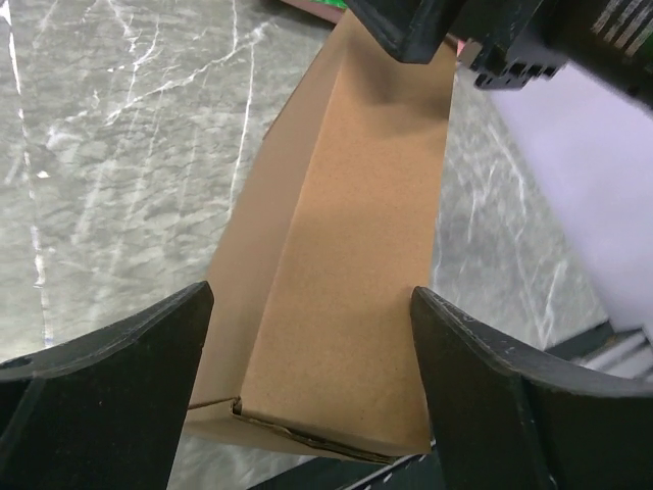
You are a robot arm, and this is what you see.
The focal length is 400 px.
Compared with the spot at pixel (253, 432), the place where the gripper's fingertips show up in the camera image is higher.
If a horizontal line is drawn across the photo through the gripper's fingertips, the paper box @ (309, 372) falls below it.
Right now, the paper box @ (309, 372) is 0.032 m from the gripper tips.
